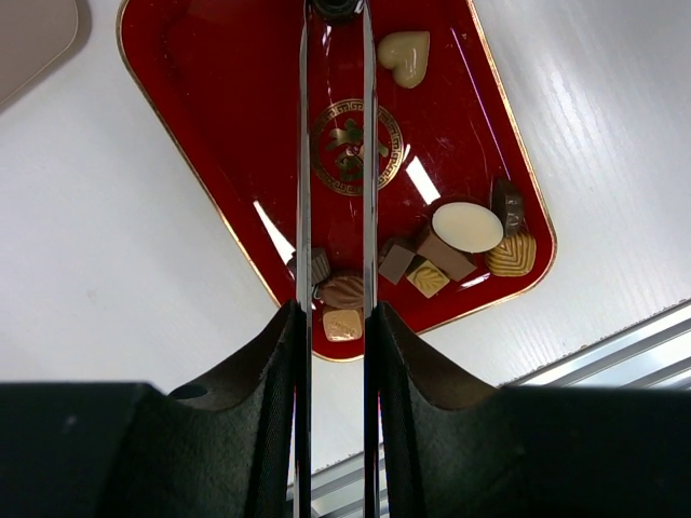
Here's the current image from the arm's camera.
Scanning the gripper left-to-right across the camera view, does it line up with the tan square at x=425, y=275 after or before crossing where it is now?
after
If this photo were turned upside down, which would then appear lower in it: the tan square or the cream heart?
the cream heart
Suppose the robot wants the red tray at x=212, y=64 dead centre in its view. Should it rotate the camera right or left?
left
